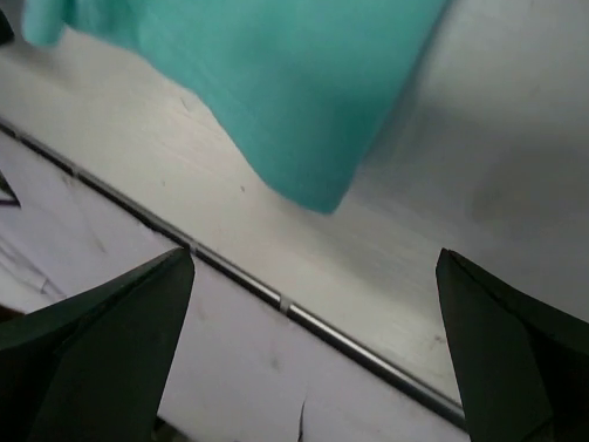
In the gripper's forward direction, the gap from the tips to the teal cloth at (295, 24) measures 42mm.
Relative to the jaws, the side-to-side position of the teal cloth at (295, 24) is 5mm left.
